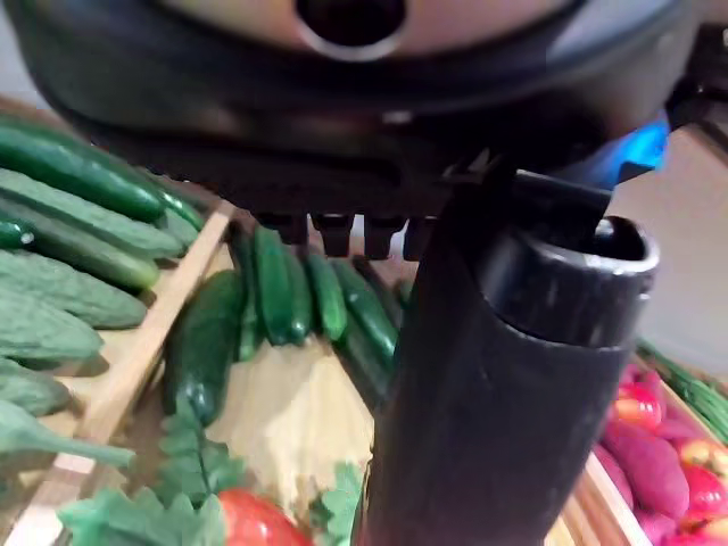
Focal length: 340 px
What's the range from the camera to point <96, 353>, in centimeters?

23.3 centimeters.

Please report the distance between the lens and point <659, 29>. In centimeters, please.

The camera is 3.7 centimeters from point <659, 29>.

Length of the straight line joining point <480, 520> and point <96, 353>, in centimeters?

I get 27.2 centimeters.

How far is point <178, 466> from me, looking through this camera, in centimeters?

It's roughly 19.8 centimeters from the lens.

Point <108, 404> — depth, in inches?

That's 8.0 inches.

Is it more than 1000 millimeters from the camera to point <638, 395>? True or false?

False

